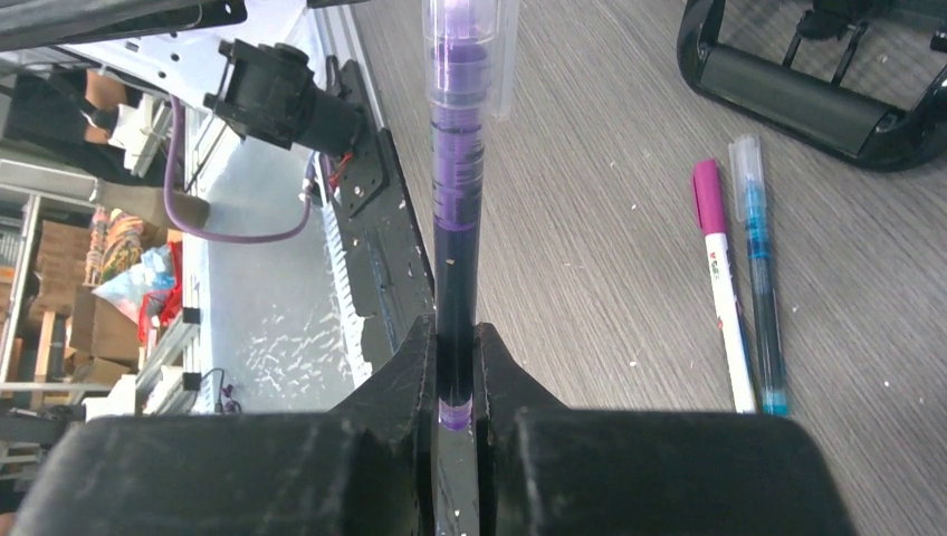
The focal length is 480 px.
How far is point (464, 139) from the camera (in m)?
0.082
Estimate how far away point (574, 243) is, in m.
0.321
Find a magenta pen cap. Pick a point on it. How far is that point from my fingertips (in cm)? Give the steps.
Where the fingertips would meet: pixel (457, 332), depth ≈ 14.9 cm
Magenta pen cap: pixel (708, 198), depth ≈ 25.5 cm
Forward = object depth − fingertip depth = 25.5 − 14.9 = 10.6 cm
Right of the fingertips ≈ 13.1 cm
Down from the fingertips ≈ -5.8 cm
Total distance = √(forward² + right² + down²) = √(10.6² + 13.1² + (-5.8)²) = 17.8 cm
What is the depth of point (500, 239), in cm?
36.6
